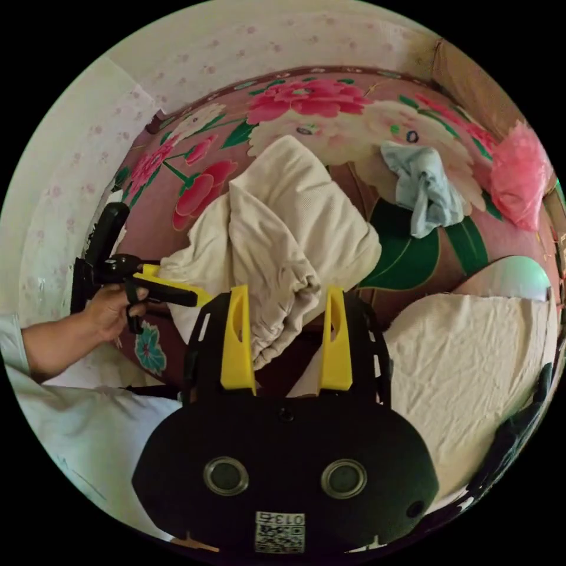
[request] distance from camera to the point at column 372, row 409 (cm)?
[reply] ~4.3 cm
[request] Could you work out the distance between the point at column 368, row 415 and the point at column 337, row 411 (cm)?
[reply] ~1.2 cm
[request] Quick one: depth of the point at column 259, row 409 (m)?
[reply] ~0.046 m
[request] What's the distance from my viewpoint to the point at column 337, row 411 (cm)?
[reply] ~4.4 cm
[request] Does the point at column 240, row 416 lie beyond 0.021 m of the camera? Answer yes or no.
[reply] yes
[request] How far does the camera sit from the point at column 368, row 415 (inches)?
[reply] ~1.6 in
